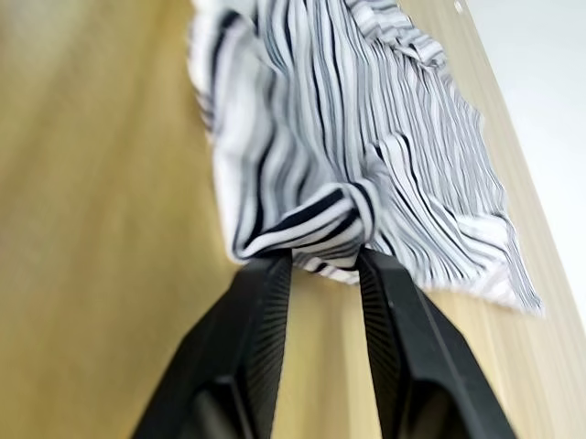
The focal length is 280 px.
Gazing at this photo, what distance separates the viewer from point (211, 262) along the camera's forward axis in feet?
0.32

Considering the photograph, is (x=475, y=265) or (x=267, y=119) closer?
(x=267, y=119)

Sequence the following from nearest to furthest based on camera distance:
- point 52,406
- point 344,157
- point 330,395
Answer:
1. point 52,406
2. point 330,395
3. point 344,157

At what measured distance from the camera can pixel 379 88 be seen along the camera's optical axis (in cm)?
20.1

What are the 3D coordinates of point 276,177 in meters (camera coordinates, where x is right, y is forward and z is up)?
(-0.010, 0.119, 0.025)

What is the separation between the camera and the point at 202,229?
0.333ft

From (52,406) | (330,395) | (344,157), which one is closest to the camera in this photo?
(52,406)

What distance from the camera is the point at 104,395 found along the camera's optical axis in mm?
77

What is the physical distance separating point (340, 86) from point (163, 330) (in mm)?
163

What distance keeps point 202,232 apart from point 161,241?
0.01 metres

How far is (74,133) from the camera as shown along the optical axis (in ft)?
0.28

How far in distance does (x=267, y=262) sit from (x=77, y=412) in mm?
65

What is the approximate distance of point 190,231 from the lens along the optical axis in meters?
0.10

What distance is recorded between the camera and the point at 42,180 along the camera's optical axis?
7.9cm

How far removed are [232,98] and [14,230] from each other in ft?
0.28

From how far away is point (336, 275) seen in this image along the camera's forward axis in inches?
5.12

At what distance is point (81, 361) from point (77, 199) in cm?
4.6

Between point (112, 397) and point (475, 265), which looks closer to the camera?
point (112, 397)

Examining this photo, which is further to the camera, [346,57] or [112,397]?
[346,57]

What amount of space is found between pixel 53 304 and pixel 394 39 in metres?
0.29

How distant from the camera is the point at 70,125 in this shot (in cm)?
8.7

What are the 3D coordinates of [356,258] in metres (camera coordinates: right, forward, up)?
(0.018, 0.086, -0.007)

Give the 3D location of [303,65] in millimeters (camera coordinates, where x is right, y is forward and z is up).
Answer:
(2, 158, 97)
